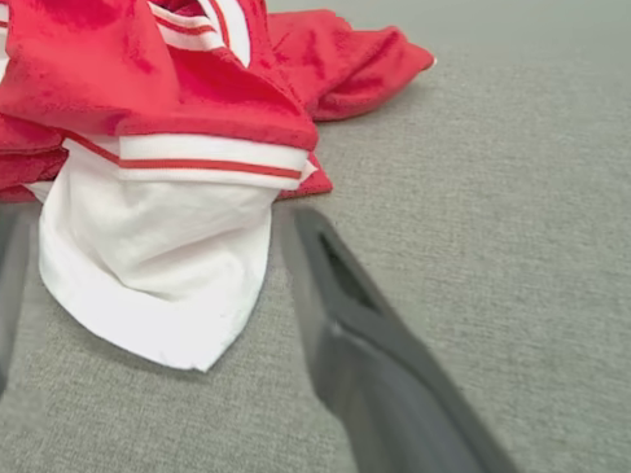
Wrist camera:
[INFO] depth to point (160, 183) (cm): 23.6
[INFO] camera range gap point (568, 230) over point (165, 84) (cm): 5.0
[INFO] point (420, 250) depth (cm): 28.1
[INFO] direct distance point (566, 385)–point (420, 250) (cm): 7.3
[INFO] point (597, 236) camera range (cm): 29.4
[INFO] deeper object, point (80, 38) vs point (566, 385): point (80, 38)
